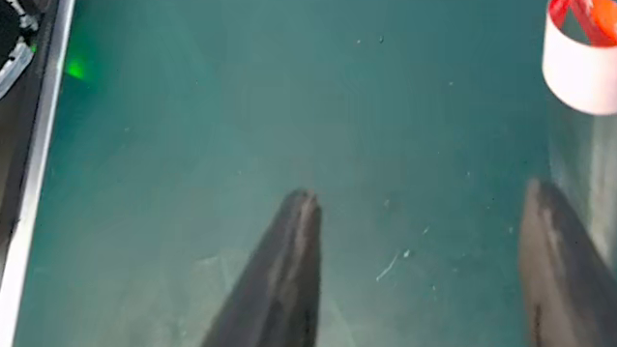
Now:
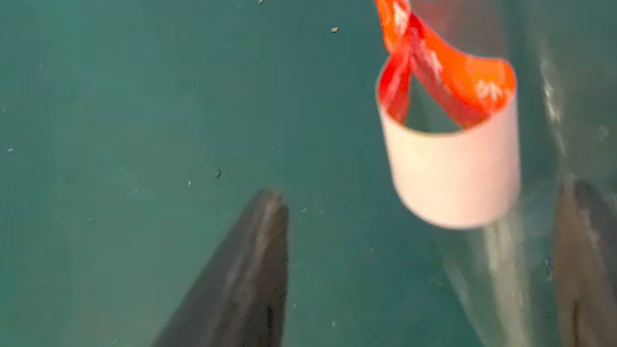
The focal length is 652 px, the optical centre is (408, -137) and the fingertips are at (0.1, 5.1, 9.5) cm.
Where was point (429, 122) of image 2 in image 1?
[575, 35]
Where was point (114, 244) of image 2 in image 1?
[299, 75]
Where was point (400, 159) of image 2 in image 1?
[551, 51]
